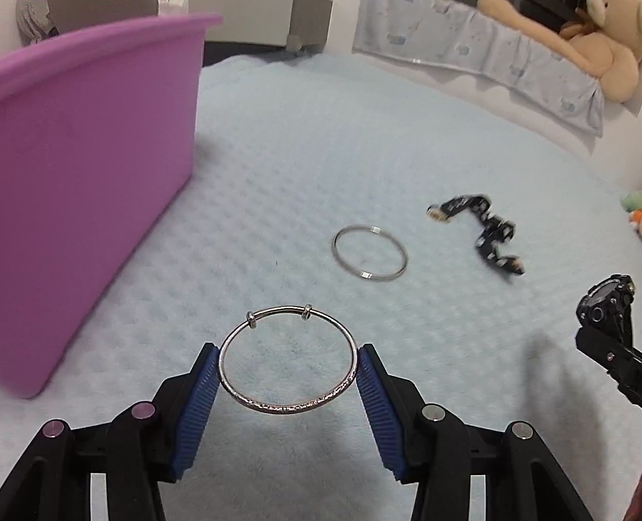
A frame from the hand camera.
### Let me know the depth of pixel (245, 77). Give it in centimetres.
The depth is 66.4 cm.

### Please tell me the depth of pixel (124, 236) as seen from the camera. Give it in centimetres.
That's 21.2 cm.

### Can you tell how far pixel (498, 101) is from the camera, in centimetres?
Depth: 104.5 cm.

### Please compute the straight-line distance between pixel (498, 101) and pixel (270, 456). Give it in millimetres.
I get 1410 mm.

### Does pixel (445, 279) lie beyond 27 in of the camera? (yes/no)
No.

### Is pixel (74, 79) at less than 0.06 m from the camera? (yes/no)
No.

